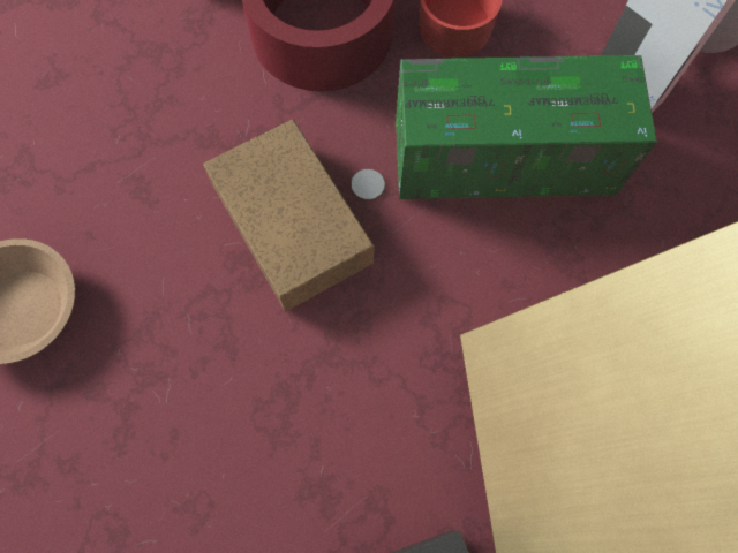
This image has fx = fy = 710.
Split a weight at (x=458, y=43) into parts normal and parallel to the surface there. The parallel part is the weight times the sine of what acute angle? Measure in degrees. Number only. 86
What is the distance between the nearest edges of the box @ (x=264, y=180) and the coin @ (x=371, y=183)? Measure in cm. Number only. 1.4
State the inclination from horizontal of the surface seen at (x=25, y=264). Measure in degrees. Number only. 56
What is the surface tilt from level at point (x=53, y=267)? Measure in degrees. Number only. 57
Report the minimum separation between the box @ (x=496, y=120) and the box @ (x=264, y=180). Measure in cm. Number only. 3.7
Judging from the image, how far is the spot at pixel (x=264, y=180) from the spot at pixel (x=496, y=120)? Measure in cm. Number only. 14.1
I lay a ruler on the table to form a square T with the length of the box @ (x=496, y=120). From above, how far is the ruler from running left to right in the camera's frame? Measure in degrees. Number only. 87
